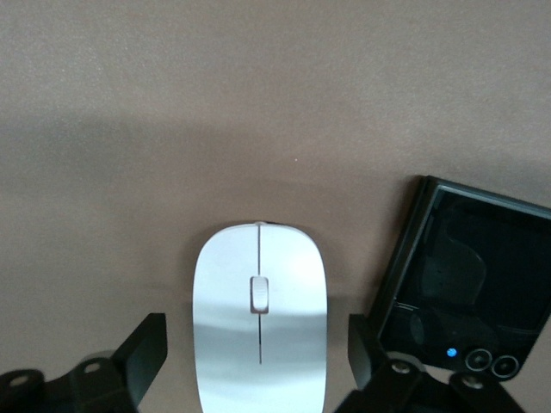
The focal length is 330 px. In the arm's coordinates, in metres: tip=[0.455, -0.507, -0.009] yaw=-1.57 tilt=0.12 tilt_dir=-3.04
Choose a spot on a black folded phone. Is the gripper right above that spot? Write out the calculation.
Black folded phone: at (469, 275)
Going straight down, the gripper lands at: (257, 336)
Offset right in the picture ≈ 0.092 m
Offset up in the picture ≈ 0.038 m
Picture right, in the arm's axes = (cos(yaw), sin(yaw)) = (cos(-1.57), sin(-1.57)) = (0.001, -1.000)
Picture up, in the arm's axes = (-sin(yaw), cos(yaw)) = (1.000, 0.001)
Move = offset right × picture right + offset up × picture up = 0.092 × (0.001, -1.000) + 0.038 × (1.000, 0.001) = (0.038, -0.092) m
Goal = tip + move = (0.455, -0.507) + (0.038, -0.092) = (0.493, -0.599) m
Distance to move = √(0.038² + (-0.092)²) = 0.100 m
Lined up (within 0.02 m)? 0.100 ≥ 0.02, so no
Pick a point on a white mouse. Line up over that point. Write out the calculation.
White mouse: at (259, 323)
Going straight down, the gripper lands at: (257, 336)
Offset right in the picture ≈ 0.003 m
Offset up in the picture ≈ 0.022 m
Picture right, in the arm's axes = (cos(yaw), sin(yaw)) = (cos(-1.57), sin(-1.57)) = (0.001, -1.000)
Picture up, in the arm's axes = (-sin(yaw), cos(yaw)) = (1.000, 0.001)
Move = offset right × picture right + offset up × picture up = 0.003 × (0.001, -1.000) + 0.022 × (1.000, 0.001) = (0.022, -0.003) m
Goal = tip + move = (0.455, -0.507) + (0.022, -0.003) = (0.477, -0.510) m
Distance to move = √(0.022² + (-0.003)²) = 0.022 m
Lined up before moving (within 0.02 m)? 0.022 ≥ 0.02, so no
